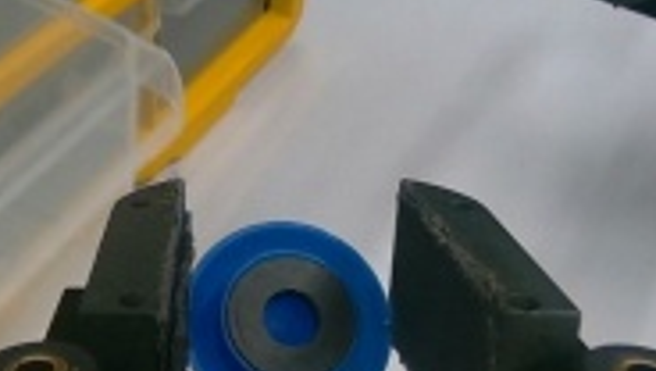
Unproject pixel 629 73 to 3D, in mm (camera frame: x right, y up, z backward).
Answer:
(180, 68, -497)

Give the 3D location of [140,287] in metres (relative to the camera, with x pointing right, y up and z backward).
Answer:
(-0.019, -0.010, -0.076)

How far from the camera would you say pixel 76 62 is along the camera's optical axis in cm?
16.5

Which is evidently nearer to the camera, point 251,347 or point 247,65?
point 251,347

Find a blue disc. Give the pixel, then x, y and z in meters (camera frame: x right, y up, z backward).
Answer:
(290, 326), at (-0.005, -0.016, -0.091)

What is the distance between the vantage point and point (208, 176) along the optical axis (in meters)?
0.396

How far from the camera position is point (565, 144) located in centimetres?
44.8

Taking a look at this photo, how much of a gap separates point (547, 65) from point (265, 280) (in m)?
0.434

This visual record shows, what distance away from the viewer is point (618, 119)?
0.467 metres

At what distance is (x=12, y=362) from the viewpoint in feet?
0.220

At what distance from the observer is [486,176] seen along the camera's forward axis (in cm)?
42.4

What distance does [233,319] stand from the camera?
0.088 meters

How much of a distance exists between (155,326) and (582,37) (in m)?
0.489

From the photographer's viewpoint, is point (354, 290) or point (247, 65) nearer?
point (354, 290)

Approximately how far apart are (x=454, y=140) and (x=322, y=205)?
0.300 feet

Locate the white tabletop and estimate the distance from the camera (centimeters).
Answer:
(575, 126), 45.9 centimeters

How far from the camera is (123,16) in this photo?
30.4 cm

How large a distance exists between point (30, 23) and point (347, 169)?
0.263 meters
